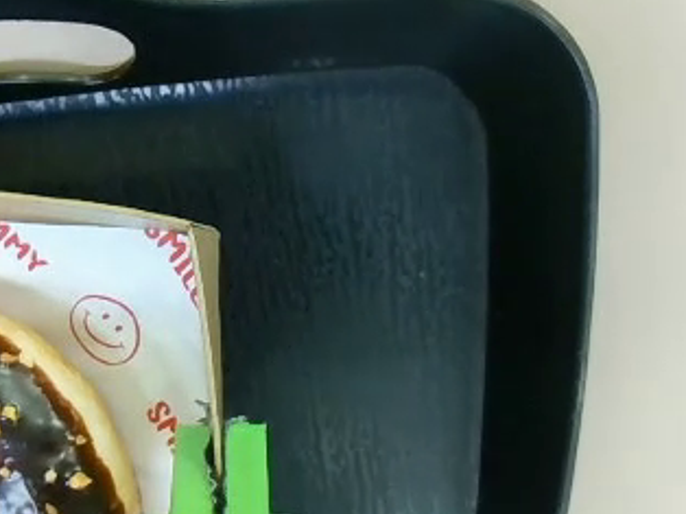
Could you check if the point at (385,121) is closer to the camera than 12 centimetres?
no
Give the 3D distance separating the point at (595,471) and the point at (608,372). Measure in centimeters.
3.5 centimetres or so.
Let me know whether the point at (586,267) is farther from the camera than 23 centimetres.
no
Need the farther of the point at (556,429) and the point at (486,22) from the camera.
Probably the point at (556,429).
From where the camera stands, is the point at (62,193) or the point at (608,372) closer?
That's the point at (62,193).
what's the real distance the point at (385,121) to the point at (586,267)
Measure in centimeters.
roughly 6.0 centimetres
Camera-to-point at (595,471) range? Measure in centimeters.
The camera is 23.7 centimetres from the point at (595,471).
